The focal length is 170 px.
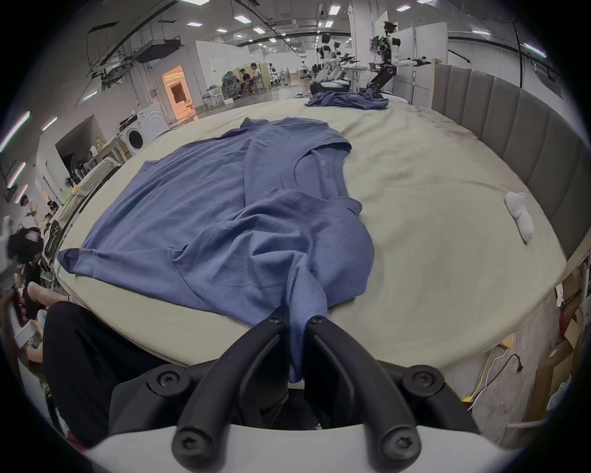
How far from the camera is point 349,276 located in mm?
131

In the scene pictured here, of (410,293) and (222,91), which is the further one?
(222,91)

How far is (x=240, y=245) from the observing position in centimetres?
14.6

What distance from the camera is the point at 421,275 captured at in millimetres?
138

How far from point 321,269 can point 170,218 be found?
0.233 meters

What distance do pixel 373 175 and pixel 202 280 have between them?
264 millimetres

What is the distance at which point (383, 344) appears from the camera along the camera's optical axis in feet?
0.356

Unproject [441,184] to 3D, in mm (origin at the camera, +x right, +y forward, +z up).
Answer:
(245, 219, 88)

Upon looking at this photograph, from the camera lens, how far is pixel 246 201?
0.221 m

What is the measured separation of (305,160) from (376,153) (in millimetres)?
141

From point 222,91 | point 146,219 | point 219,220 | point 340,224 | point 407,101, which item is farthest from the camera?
point 222,91

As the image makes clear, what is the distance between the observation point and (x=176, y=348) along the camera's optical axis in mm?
114

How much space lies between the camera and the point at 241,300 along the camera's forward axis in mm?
127

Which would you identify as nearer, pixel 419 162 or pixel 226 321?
pixel 226 321

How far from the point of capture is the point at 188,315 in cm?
13.6

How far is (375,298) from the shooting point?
13.3 centimetres

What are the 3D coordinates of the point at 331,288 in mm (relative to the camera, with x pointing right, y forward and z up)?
(26, 123, -38)

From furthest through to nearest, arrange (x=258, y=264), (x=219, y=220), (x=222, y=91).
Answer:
(x=222, y=91), (x=219, y=220), (x=258, y=264)

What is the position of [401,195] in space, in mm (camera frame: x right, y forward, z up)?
(144, 207, 56)

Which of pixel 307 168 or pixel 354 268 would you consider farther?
pixel 307 168

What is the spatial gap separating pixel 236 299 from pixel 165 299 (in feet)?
0.308

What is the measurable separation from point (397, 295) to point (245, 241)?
0.141 m

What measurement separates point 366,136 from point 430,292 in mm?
351
